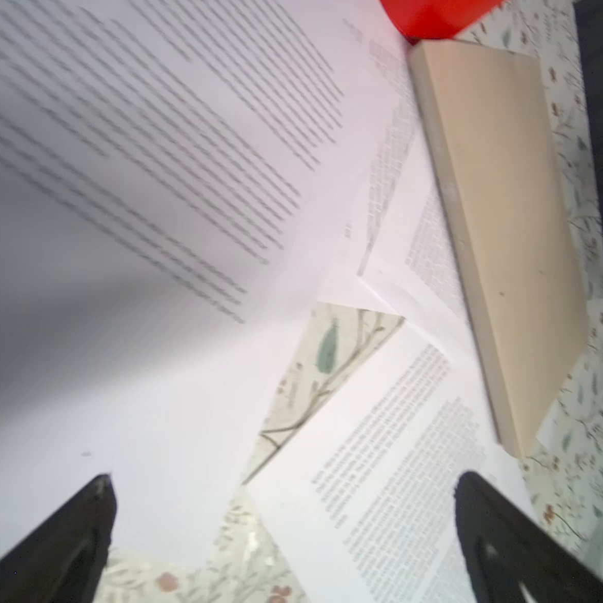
If the image were flipped vertically, which would be further left, the overlapping sheets at (111, 201) or the folder at (501, 227)? Answer: the overlapping sheets
Imagine wiping the image blank with a sideways stroke beginning at the left border. Does the overlapping sheets at (111, 201) vanish ahead of the centre point? Answer: yes
If the folder at (501, 227) is the target, which direction of camera turn would correct the aim, left or right? Answer: right
Would `dist(the folder at (501, 227)) < dist(the overlapping sheets at (111, 201))` evaluate to true, with dist measured from the camera? Answer: no
